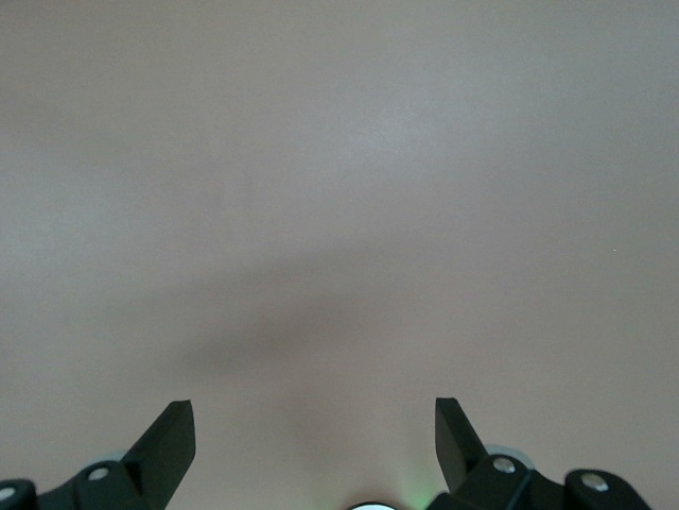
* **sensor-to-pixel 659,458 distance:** 70 cm.
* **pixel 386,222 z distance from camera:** 64 cm.
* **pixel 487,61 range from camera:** 59 cm.
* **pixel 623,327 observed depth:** 66 cm.
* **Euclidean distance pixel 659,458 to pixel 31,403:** 109 cm.
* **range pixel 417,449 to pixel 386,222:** 40 cm.
